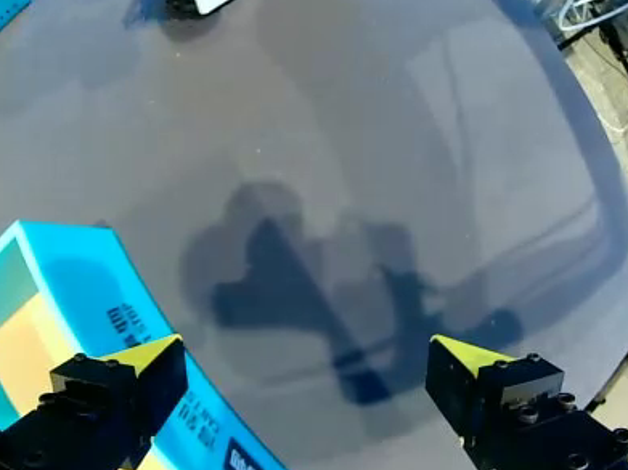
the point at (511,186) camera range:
34.7 cm
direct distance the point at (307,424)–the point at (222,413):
9.1 cm
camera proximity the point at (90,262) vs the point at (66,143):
the point at (90,262)
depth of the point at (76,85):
29.6 cm
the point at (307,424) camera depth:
32.1 cm
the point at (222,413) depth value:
28.9 cm
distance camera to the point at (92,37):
29.8 cm
